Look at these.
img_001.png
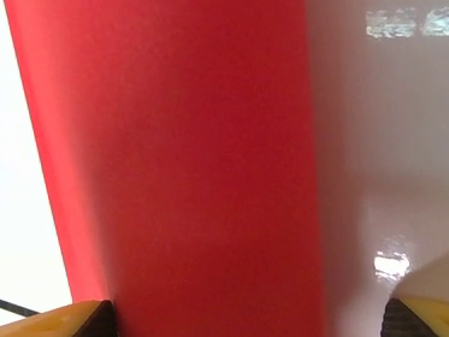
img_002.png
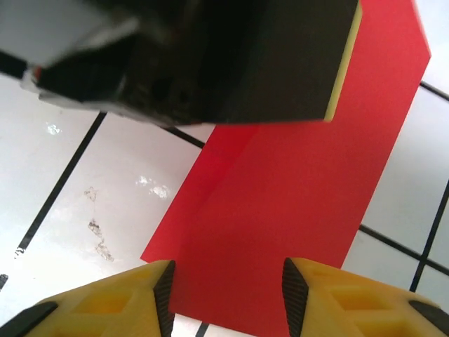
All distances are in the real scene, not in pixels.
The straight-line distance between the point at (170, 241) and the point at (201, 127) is sixty-four millimetres.
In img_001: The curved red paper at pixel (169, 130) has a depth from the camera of eighty-five millimetres.
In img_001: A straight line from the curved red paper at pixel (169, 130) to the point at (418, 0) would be forty-six millimetres long.
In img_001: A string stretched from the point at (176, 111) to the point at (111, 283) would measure forty-five millimetres.
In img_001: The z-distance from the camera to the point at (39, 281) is one hundred fifty-one millimetres.
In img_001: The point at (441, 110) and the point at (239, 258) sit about forty-four millimetres from each other.
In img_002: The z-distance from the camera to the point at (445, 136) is one hundred seventy-one millimetres.
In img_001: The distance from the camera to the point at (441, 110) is seventy-five millimetres.
